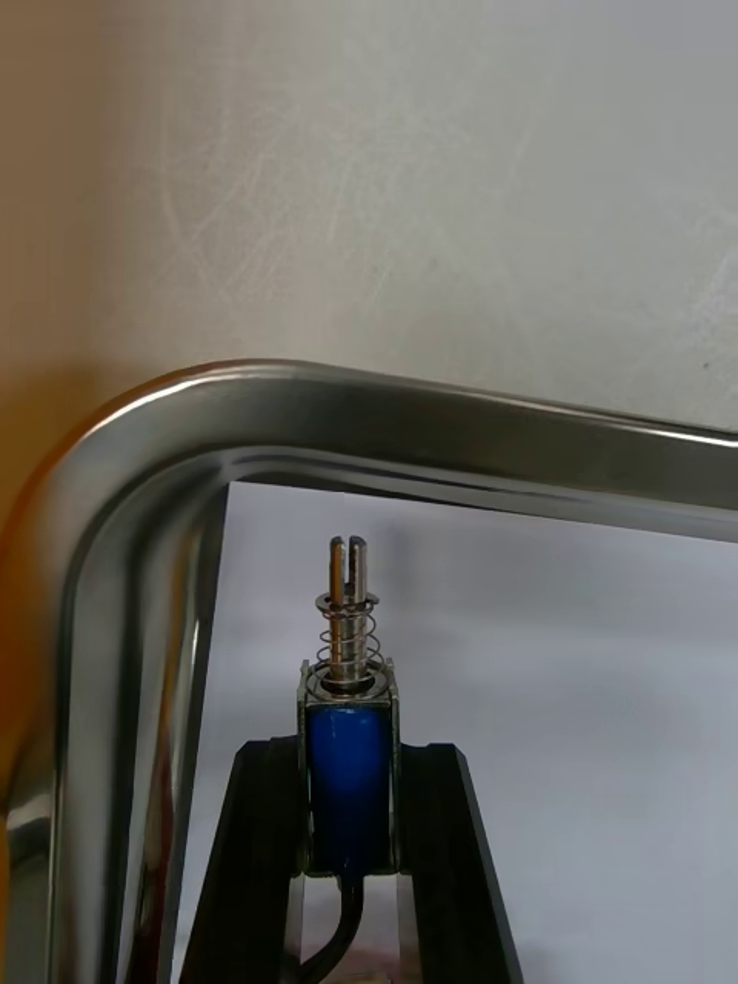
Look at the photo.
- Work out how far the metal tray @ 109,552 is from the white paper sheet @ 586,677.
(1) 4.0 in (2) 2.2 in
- (1)
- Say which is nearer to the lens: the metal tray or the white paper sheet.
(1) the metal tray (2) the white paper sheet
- (1)
